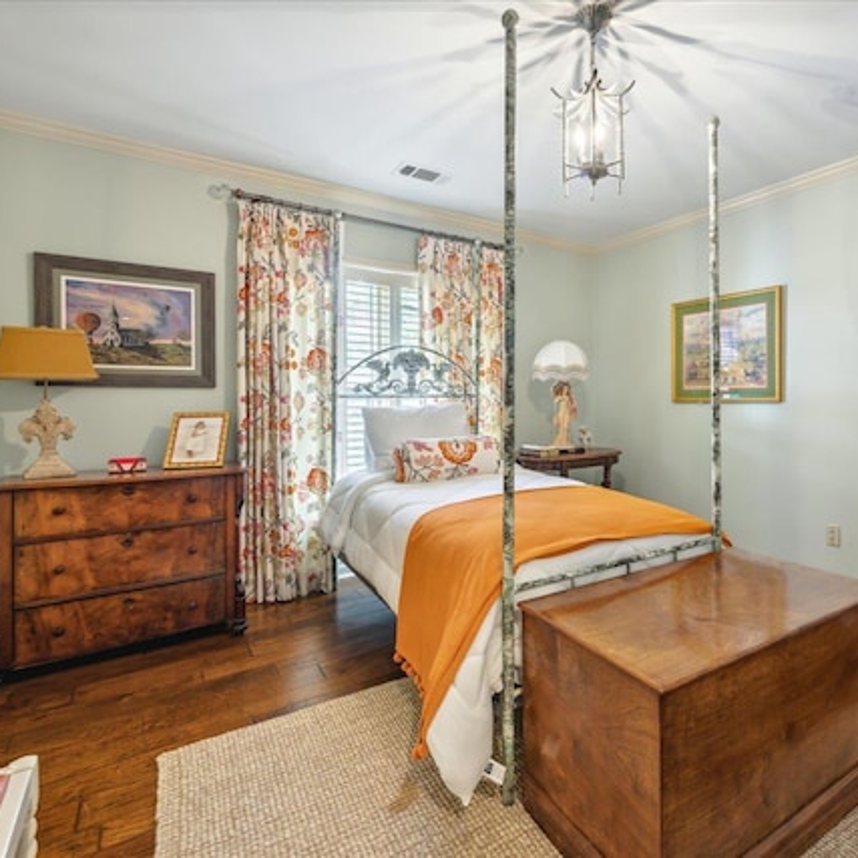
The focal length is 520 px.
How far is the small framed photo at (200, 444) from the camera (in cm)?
275.6
